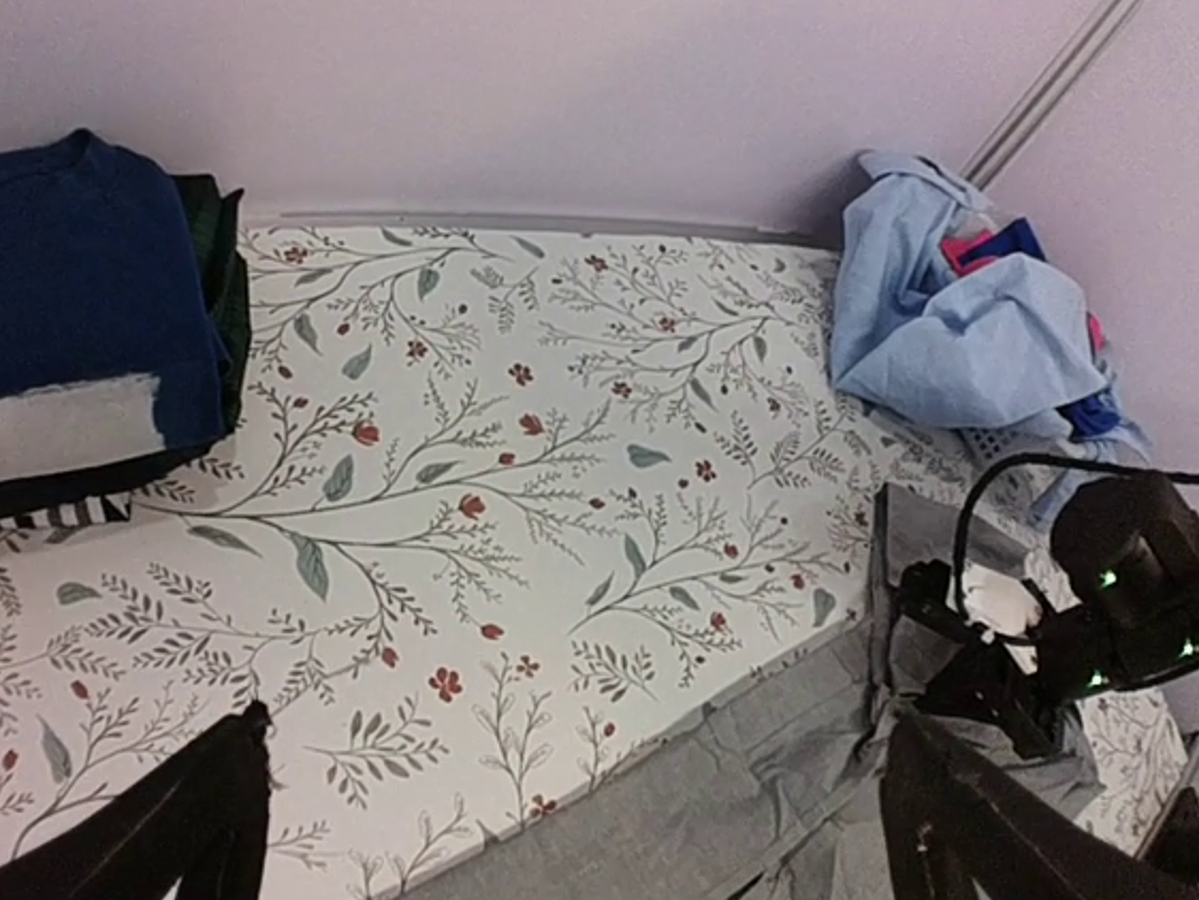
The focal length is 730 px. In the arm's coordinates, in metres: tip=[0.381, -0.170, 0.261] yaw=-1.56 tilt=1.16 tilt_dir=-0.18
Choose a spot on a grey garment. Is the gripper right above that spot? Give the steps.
Grey garment: at (747, 817)
Where the gripper would land: (354, 838)
Gap right in the image ≈ 0.205 m
Gap up in the image ≈ 0.018 m
Image right, in the arm's axes = (cos(yaw), sin(yaw)) = (cos(-1.56), sin(-1.56)) = (0.011, -1.000)
Image up, in the arm's axes = (-sin(yaw), cos(yaw)) = (1.000, 0.011)
Move = gap right · image right + gap up · image up = 0.205 · (0.011, -1.000) + 0.018 · (1.000, 0.011) = (0.020, -0.205) m
Goal = tip + move = (0.381, -0.170) + (0.020, -0.205) = (0.401, -0.375) m
Distance to move = √(0.020² + (-0.205)²) = 0.206 m
Lined up (within 0.02 m)? 0.206 ≥ 0.02, so no
